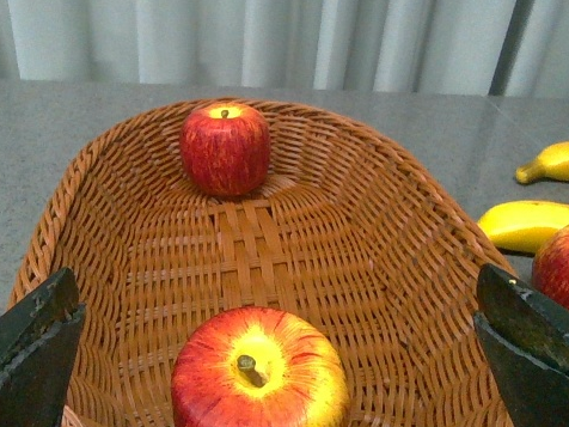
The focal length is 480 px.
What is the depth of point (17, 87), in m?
0.64
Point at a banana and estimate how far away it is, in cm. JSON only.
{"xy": [567, 159], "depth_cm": 43.8}
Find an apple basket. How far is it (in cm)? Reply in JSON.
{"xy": [352, 242], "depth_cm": 33.6}
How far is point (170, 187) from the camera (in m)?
0.39
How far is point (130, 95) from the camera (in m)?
0.62
